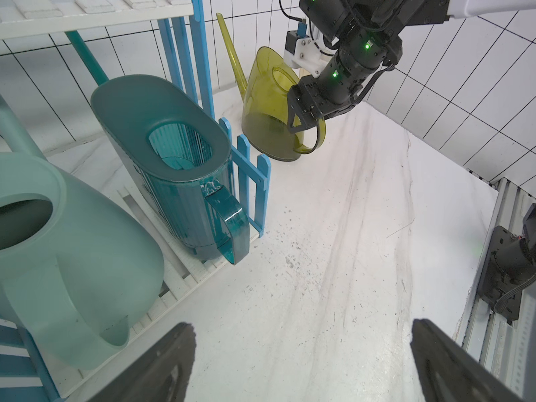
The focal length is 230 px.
(1) how far should the hand go to the side and up or down to be in front of the dark teal container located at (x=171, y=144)
In cm, please.
Solution: left: 12.6 cm, up: 3.1 cm
(2) Measure the sideways offset of the pale mint watering can located at (x=64, y=263) from the jaws. In cm, please.
Solution: left: 17.2 cm
(3) If the gripper moves 10 cm in the direction it points, is it still short of the pale mint watering can located at (x=64, y=263), or not?
Solution: no
